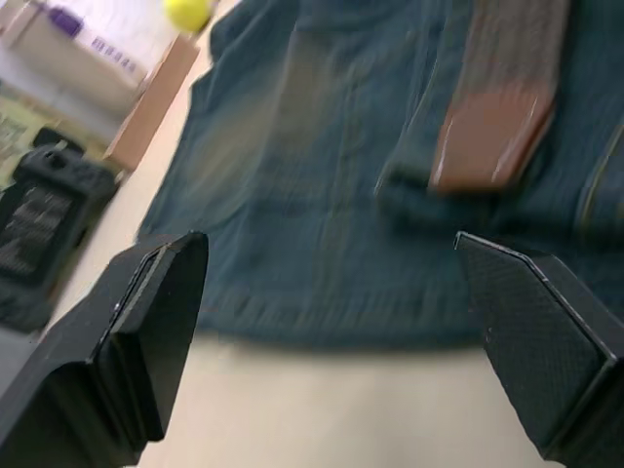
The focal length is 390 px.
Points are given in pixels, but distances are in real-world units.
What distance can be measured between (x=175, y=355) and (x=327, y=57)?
218mm

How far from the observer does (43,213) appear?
1.714ft

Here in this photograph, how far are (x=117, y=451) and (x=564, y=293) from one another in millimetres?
79

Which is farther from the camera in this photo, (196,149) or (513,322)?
(196,149)

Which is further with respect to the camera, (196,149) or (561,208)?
(196,149)

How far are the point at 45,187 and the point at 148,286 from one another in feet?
1.911

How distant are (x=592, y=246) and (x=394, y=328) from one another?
5.7 centimetres

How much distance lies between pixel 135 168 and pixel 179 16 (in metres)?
0.305

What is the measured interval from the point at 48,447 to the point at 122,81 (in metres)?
0.627

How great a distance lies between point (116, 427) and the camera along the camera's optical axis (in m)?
0.063

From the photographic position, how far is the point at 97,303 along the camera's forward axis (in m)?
0.062

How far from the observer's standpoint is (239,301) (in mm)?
179

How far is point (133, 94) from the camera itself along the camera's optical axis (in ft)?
1.921

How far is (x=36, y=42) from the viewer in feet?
1.780

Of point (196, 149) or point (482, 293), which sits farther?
point (196, 149)

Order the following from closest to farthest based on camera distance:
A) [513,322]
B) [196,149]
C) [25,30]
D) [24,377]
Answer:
[24,377] < [513,322] < [196,149] < [25,30]

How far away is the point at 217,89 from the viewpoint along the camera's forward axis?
37.0 cm

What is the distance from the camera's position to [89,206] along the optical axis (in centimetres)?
55.1

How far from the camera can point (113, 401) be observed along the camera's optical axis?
60 mm

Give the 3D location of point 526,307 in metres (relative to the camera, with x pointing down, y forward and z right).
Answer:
(0.014, 0.071, 0.040)

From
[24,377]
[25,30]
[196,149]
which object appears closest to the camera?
[24,377]

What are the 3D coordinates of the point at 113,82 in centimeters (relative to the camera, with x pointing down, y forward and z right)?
(-22.6, 57.4, -29.9)

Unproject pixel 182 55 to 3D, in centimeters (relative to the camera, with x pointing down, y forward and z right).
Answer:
(-28.2, 60.7, -20.6)
